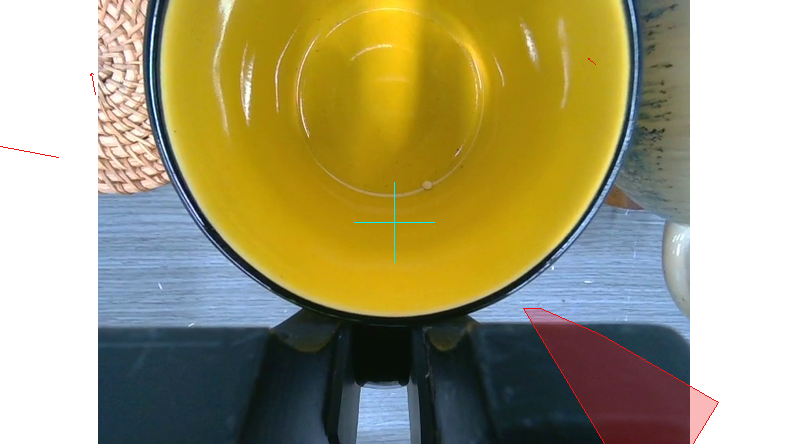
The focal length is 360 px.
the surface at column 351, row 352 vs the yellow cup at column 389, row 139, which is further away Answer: the yellow cup at column 389, row 139
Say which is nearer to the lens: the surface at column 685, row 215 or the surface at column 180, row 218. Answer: the surface at column 685, row 215
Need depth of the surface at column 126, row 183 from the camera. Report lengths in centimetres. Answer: about 15.6 centimetres
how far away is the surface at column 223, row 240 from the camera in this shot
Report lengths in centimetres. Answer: about 7.7 centimetres
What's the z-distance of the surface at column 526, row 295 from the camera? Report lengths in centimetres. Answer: about 18.8 centimetres
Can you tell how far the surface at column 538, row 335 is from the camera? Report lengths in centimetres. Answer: about 3.4 centimetres
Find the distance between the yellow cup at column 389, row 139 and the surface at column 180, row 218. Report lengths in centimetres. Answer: about 10.8 centimetres
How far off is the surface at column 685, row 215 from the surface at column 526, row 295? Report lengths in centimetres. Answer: about 9.1 centimetres
